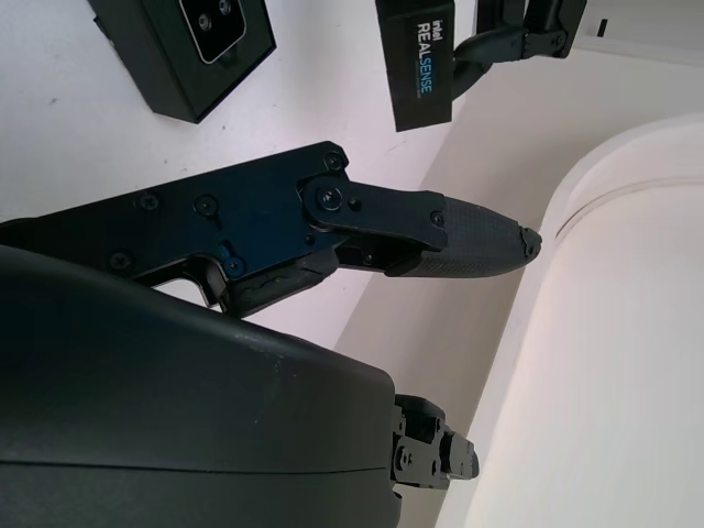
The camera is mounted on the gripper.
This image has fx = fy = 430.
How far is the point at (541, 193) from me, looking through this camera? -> 1139 mm.
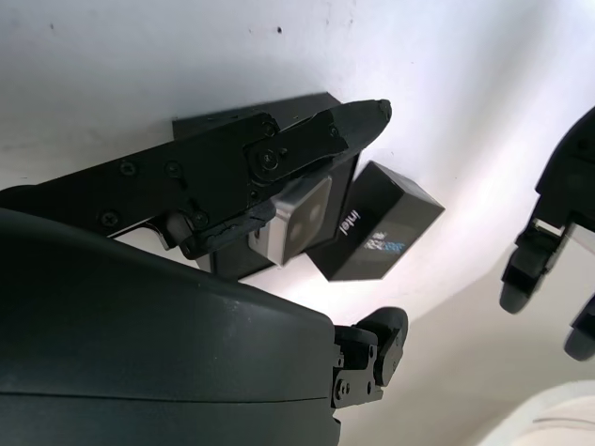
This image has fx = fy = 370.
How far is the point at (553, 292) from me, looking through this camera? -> 1165 mm.
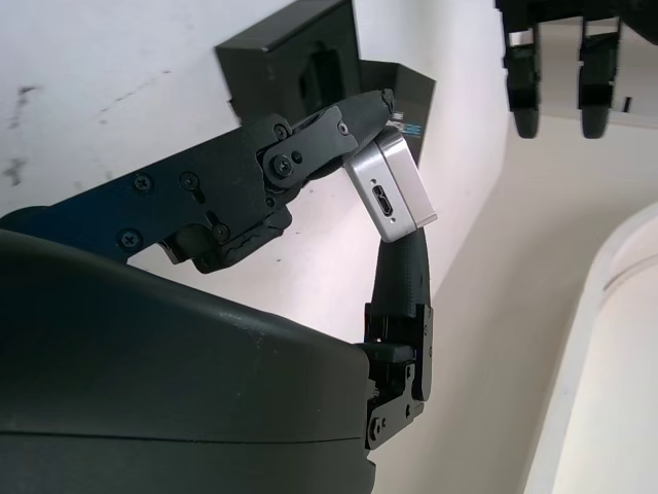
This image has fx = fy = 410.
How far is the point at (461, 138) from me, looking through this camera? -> 628 mm.
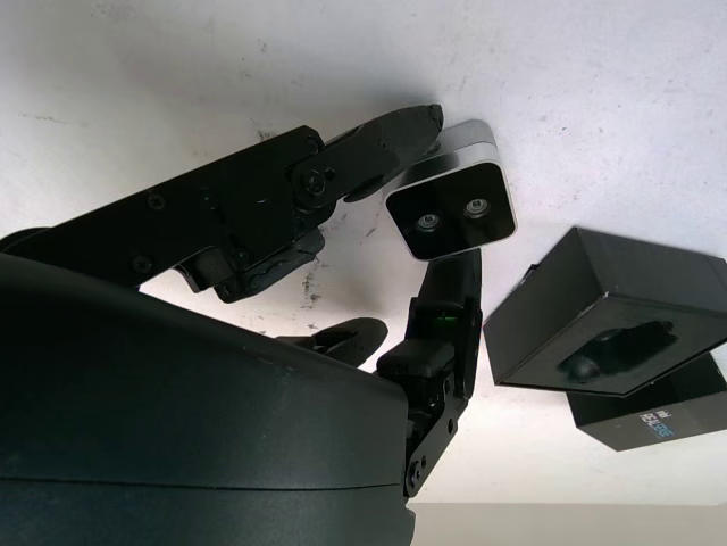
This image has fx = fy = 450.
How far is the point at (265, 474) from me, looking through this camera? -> 67 mm.
